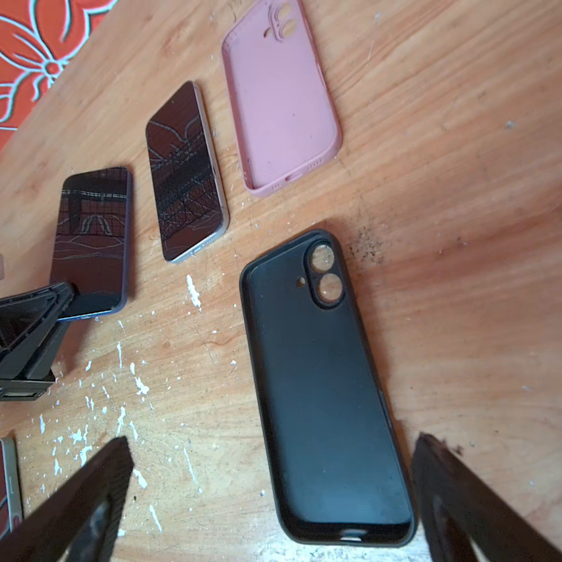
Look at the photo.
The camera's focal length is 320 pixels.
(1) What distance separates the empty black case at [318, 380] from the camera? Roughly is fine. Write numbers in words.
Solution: eighteen centimetres
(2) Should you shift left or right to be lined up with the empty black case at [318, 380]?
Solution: right
